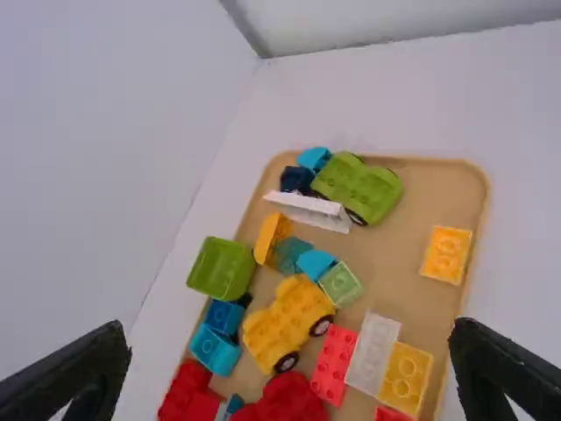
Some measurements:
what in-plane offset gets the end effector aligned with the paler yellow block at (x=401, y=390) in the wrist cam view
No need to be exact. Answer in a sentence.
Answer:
To point right at the paler yellow block at (x=401, y=390), I need to shift 9 centimeters right and 17 centimeters down.
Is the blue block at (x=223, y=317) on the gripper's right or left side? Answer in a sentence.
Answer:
With respect to the fingers, the blue block at (x=223, y=317) is located on the left.
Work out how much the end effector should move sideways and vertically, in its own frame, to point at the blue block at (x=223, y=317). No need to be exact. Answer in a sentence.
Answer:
To line the gripper up with the blue block at (x=223, y=317) in its own frame, it should move 7 centimeters left and 19 centimeters down.
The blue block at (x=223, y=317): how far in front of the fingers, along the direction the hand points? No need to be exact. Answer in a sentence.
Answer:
In the gripper's forward direction, the gap from the tips to the blue block at (x=223, y=317) measures 21 centimeters.
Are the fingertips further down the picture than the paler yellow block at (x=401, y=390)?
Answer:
No.
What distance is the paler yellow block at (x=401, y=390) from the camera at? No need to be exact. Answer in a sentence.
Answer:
Relative to the camera, the paler yellow block at (x=401, y=390) sits at a depth of 26 centimeters.
